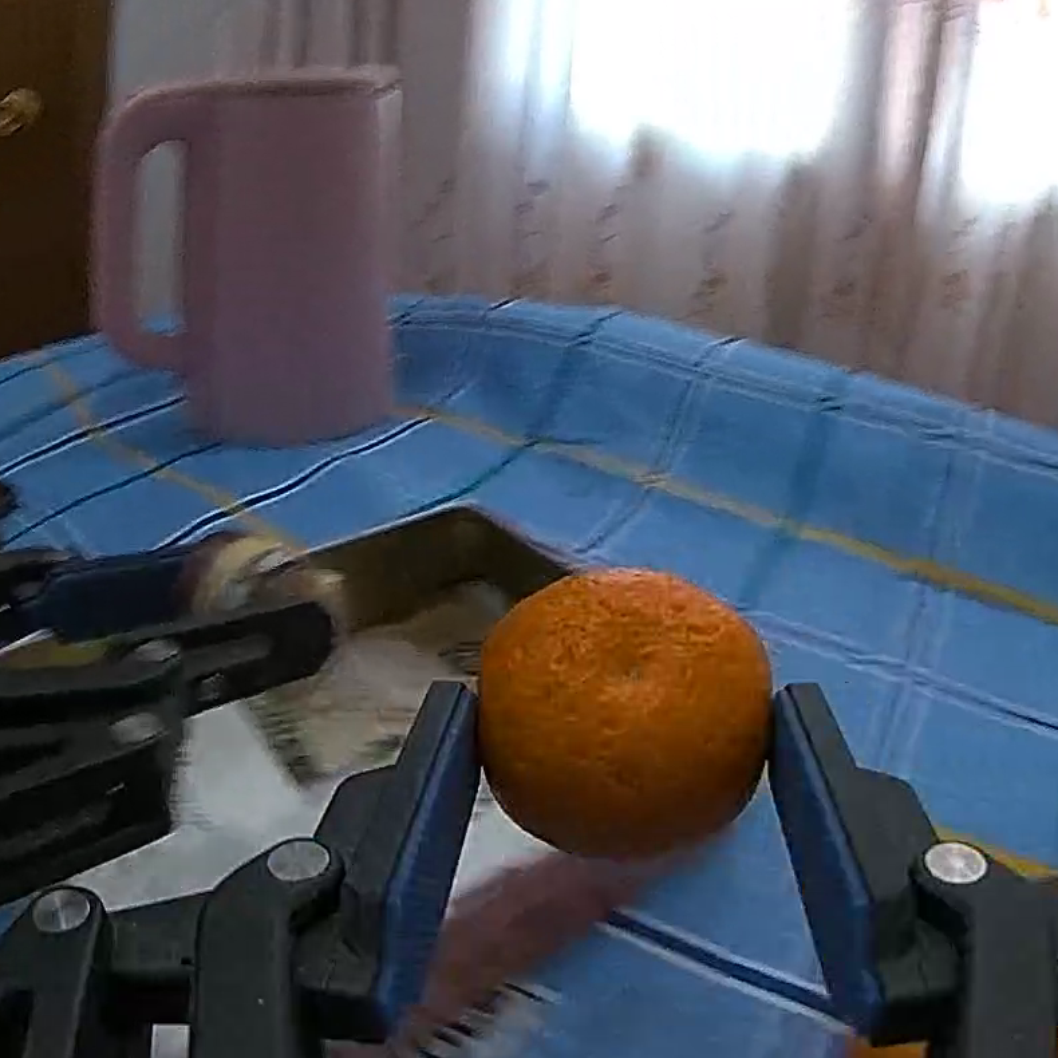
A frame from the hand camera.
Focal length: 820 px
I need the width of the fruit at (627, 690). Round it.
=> 0.04 m.
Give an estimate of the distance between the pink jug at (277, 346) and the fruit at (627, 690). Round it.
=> 0.39 m.
